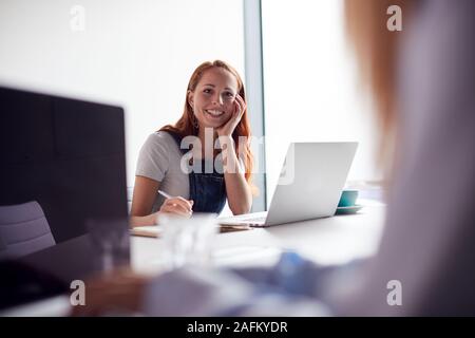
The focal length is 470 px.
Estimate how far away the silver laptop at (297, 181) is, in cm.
115.7
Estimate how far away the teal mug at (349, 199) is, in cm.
143.8
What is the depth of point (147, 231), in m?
1.078
